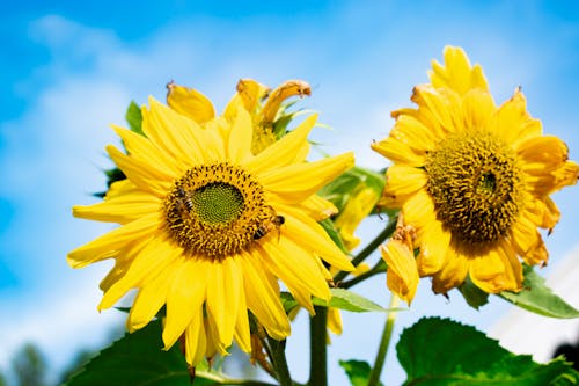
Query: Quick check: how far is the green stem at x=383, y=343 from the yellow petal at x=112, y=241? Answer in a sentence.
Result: It comes to 0.180 m.
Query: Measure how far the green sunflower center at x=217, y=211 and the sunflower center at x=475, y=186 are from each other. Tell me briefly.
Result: Looks like 0.127 m.
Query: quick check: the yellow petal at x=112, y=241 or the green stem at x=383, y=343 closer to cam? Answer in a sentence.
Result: That's the yellow petal.
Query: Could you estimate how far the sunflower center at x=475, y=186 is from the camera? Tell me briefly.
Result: Roughly 0.523 m.
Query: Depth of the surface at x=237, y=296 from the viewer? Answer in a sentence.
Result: It's 0.447 m away.
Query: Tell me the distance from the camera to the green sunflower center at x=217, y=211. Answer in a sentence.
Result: It's about 0.471 m away.
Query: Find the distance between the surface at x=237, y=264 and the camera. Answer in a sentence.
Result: It's 0.460 m away.
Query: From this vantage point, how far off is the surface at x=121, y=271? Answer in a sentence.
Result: Its depth is about 0.463 m.
